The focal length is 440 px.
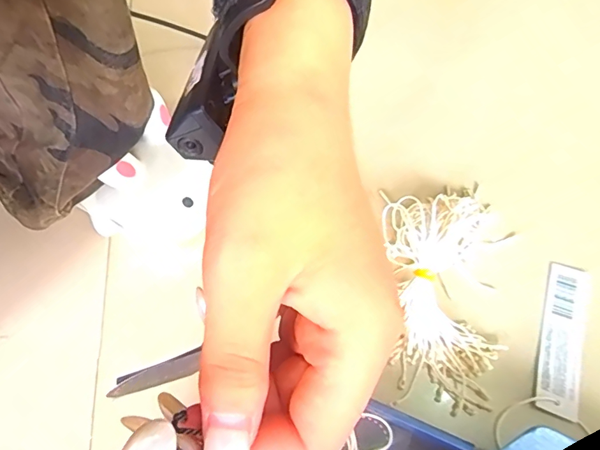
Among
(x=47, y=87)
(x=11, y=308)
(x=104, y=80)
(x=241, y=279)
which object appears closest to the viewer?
(x=241, y=279)

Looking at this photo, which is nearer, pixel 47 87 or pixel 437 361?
pixel 47 87

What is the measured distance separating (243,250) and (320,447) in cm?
5.5

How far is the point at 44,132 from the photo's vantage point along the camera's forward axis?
282mm

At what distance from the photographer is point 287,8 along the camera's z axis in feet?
0.468

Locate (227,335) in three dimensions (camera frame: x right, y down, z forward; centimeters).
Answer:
(-1.8, 2.8, 10.9)

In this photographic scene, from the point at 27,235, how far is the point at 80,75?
232 mm

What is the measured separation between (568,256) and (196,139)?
337 millimetres

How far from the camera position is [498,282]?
1.213ft

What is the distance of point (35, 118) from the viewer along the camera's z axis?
27.6cm

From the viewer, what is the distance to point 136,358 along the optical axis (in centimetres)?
33.7

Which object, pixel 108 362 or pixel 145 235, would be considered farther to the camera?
pixel 145 235

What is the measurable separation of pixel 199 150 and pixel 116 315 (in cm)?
21.9

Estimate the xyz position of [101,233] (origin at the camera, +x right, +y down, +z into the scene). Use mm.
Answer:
(-177, 8, 379)

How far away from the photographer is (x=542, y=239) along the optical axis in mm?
393

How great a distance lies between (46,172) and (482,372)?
1.119 feet

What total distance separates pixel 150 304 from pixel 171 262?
38 mm

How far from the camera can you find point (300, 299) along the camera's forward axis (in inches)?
4.69

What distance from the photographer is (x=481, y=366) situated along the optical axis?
0.333 metres

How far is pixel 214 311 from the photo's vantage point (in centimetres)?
11.0

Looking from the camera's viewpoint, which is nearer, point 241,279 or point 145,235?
point 241,279

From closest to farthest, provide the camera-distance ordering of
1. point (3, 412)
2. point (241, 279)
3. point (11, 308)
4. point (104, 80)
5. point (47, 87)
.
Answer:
point (241, 279)
point (104, 80)
point (47, 87)
point (3, 412)
point (11, 308)

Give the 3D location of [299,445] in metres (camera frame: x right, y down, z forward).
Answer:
(0.000, 0.058, 0.116)
